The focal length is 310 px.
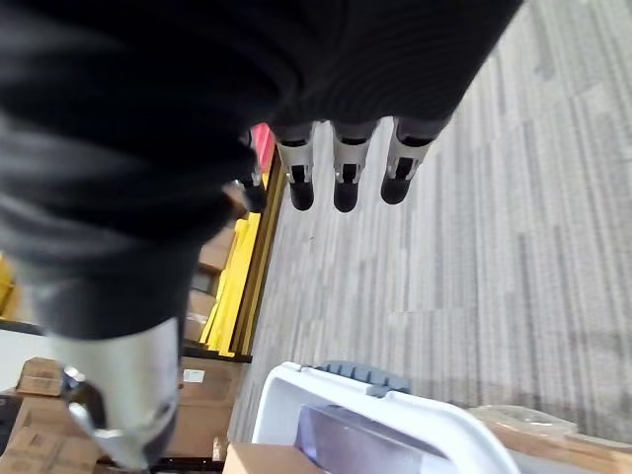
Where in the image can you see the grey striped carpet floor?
(474, 247)

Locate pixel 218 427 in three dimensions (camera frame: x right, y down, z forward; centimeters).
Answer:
(-42.1, 90.0, 160.4)

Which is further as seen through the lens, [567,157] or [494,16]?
[567,157]

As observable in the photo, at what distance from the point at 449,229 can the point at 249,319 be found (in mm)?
1144

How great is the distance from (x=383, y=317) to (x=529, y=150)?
0.485m

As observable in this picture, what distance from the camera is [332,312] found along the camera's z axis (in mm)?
1009

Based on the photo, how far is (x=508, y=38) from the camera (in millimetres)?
698

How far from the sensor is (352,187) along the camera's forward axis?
16.8 centimetres

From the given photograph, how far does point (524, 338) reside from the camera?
526 millimetres

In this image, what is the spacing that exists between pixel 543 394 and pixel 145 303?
620mm

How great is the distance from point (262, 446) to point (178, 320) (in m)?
0.370

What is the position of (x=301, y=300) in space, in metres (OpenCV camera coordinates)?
(0.003, 0.187, 1.187)

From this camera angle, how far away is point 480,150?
70.1 cm

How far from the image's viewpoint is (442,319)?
67.5 centimetres

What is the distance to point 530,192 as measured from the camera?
58.0cm

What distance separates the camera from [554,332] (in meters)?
0.492

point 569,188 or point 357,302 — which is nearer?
point 569,188
